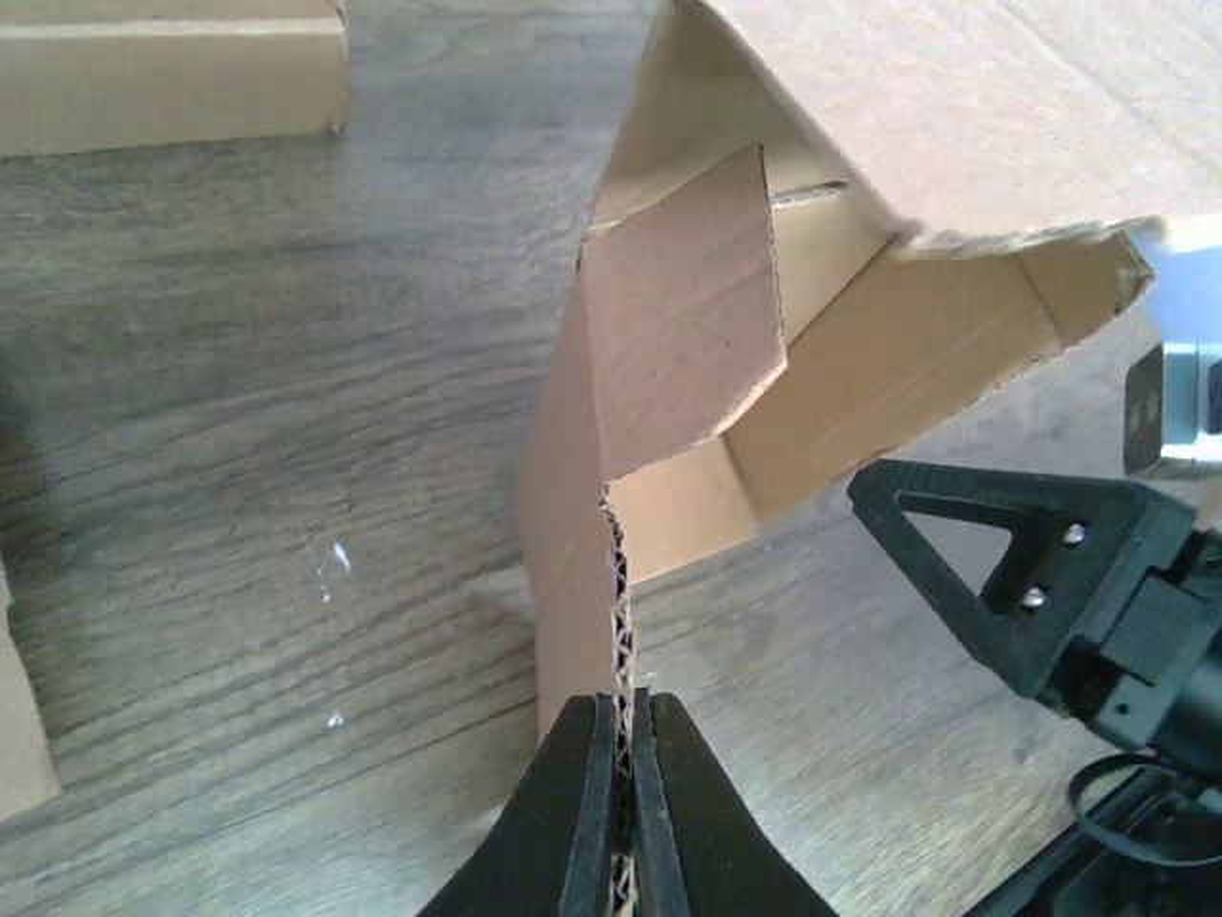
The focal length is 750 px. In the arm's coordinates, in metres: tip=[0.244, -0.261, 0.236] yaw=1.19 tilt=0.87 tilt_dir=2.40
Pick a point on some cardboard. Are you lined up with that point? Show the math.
Cardboard: pixel (100, 75)
Where the gripper would land, going straight down: (405, 744)
Offset right in the picture ≈ -0.142 m
Offset up in the picture ≈ 0.242 m
Picture right, in the arm's axes = (cos(yaw), sin(yaw)) = (cos(1.19), sin(1.19)) = (0.372, 0.928)
Picture up, in the arm's axes = (-sin(yaw), cos(yaw)) = (-0.928, 0.372)
Move = offset right × picture right + offset up × picture up = -0.142 × (0.372, 0.928) + 0.242 × (-0.928, 0.372) = (-0.277, -0.042) m
New position = tip + move = (0.244, -0.261) + (-0.277, -0.042) = (-0.033, -0.303) m
Length of the move = √((-0.277)² + (-0.042)²) = 0.280 m
Lined up (within 0.02 m)? 0.280 ≥ 0.02, so no
